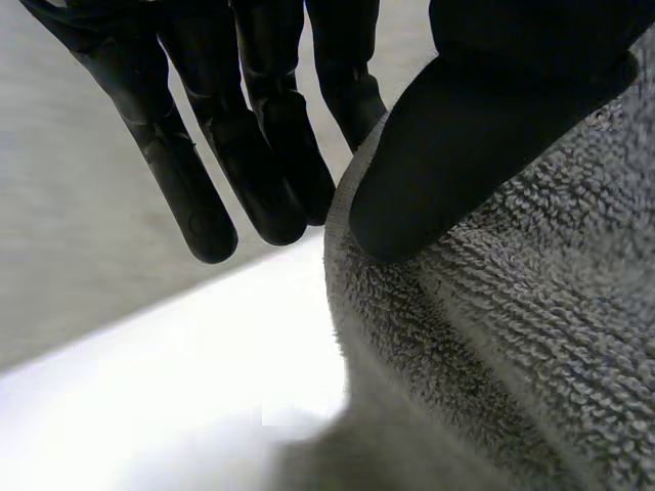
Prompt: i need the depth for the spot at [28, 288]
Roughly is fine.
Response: 46 cm

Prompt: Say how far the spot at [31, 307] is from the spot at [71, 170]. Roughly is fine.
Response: 17 cm

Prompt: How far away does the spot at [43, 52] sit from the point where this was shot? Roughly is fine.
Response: 46 cm

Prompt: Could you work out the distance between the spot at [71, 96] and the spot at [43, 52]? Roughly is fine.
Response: 5 cm

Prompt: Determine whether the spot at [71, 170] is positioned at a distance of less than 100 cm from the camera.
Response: yes

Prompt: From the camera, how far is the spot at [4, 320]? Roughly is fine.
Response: 45 cm

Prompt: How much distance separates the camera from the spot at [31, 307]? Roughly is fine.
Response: 47 cm

